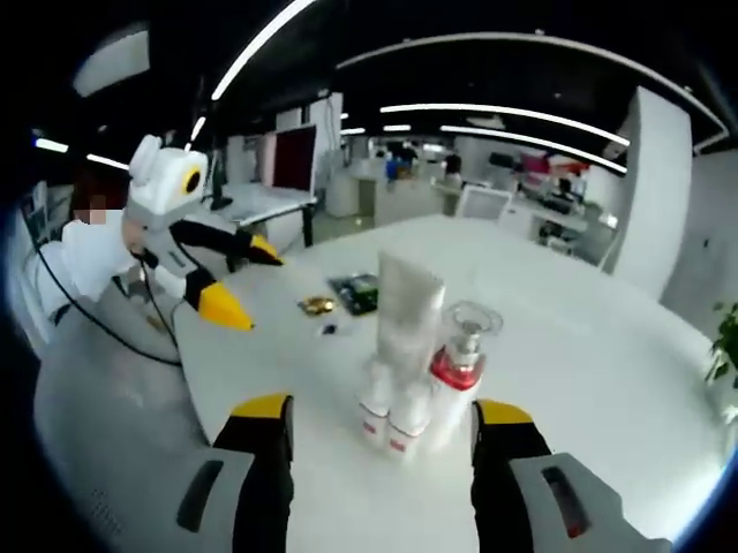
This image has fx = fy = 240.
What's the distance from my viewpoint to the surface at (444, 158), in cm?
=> 423.3 centimeters
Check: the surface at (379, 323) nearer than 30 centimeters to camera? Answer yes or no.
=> yes
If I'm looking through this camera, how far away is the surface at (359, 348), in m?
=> 0.354 meters
